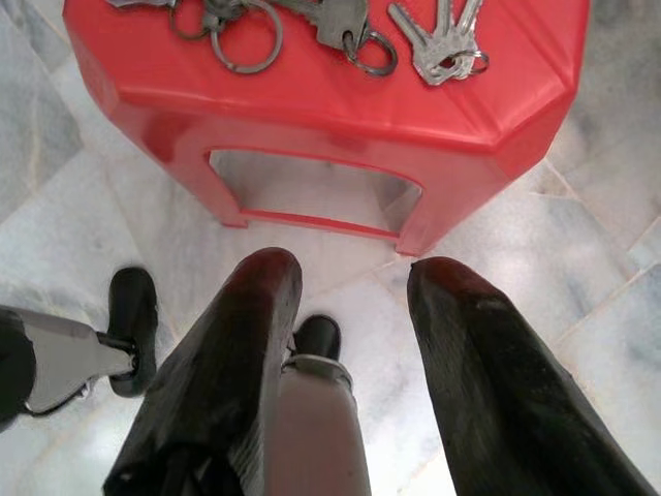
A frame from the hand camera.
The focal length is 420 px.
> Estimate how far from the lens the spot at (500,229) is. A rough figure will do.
~0.64 metres
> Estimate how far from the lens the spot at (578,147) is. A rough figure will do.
~0.64 metres
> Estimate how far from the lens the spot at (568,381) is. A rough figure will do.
~0.06 metres
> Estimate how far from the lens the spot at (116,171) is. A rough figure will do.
~0.65 metres
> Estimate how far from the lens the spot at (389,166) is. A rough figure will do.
~0.25 metres
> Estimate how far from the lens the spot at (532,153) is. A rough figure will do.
~0.22 metres
